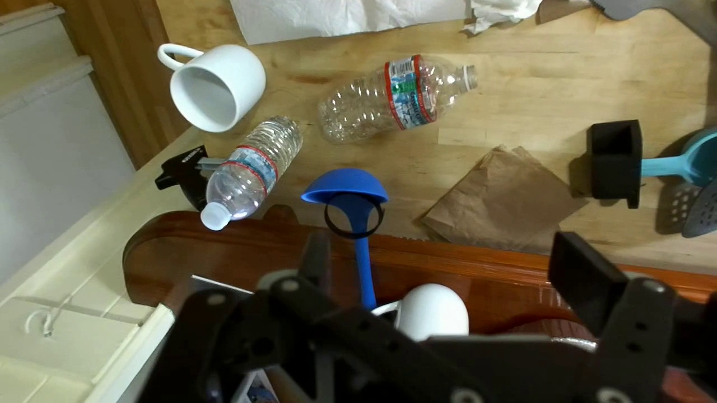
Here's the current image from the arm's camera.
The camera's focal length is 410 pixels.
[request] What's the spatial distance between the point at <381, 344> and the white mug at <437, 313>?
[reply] About 364 millimeters apart.
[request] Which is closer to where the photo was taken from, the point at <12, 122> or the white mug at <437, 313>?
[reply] The white mug at <437, 313> is closer to the camera.
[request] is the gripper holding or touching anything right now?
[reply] it doesn't look like the gripper is clearly holding anything.
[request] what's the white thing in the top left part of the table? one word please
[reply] mug
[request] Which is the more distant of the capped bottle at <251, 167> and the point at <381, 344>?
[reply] The capped bottle at <251, 167>.
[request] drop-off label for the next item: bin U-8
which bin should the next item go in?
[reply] the next item should go in bin U-8.
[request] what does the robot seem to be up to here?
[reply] sorting or picking up kitchen items
